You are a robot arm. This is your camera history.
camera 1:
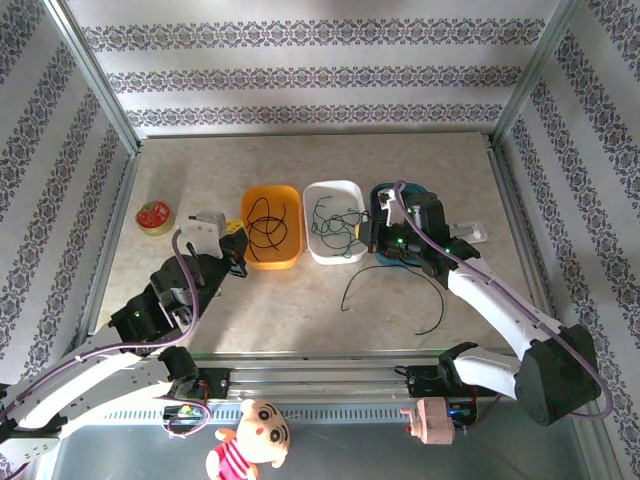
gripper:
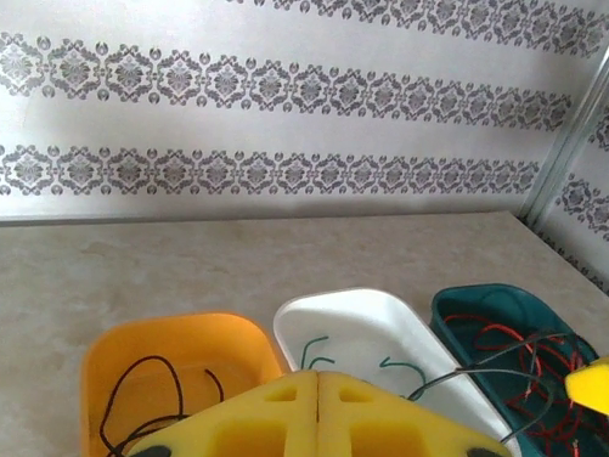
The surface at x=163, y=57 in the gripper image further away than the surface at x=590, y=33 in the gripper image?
no

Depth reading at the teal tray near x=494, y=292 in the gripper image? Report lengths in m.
0.594 metres

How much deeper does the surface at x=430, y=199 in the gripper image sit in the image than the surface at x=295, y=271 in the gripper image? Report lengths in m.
0.212 metres

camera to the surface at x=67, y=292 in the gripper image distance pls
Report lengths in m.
0.541 metres

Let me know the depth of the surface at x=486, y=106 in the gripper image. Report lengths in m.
0.784 metres

